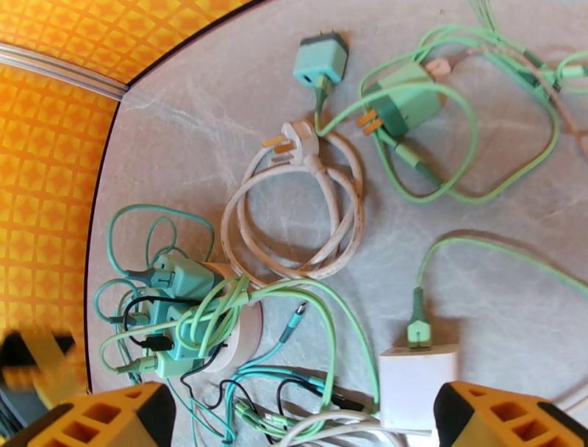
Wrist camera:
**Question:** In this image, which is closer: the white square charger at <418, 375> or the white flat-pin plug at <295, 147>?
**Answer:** The white square charger.

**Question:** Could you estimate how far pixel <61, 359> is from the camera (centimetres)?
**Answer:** 20.0 cm.

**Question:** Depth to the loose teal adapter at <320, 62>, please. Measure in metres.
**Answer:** 0.226 m.

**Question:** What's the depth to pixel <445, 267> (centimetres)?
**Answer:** 18.5 cm.

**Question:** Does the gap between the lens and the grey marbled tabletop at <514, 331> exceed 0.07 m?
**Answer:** Yes.

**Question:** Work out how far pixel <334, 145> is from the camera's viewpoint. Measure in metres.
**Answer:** 0.238 m.

